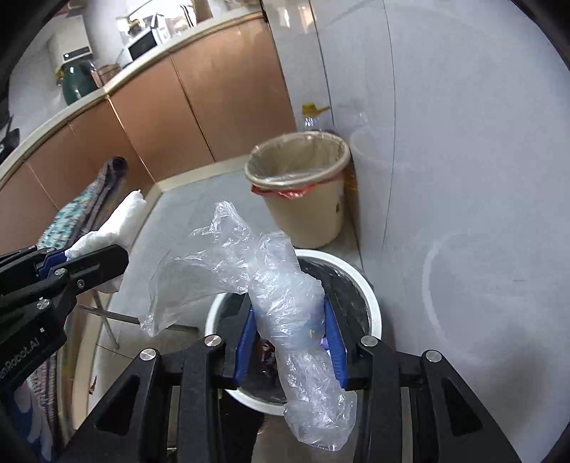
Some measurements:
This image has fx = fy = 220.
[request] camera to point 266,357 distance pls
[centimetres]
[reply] Roughly 33.1 cm.
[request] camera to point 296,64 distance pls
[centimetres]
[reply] Roughly 55.4 cm.
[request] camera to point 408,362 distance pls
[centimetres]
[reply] Roughly 6.6 cm.
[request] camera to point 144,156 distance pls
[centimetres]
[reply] Roughly 97.0 cm.
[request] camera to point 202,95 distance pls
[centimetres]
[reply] Roughly 76.1 cm.
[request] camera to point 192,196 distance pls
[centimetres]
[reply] Roughly 104.5 cm.
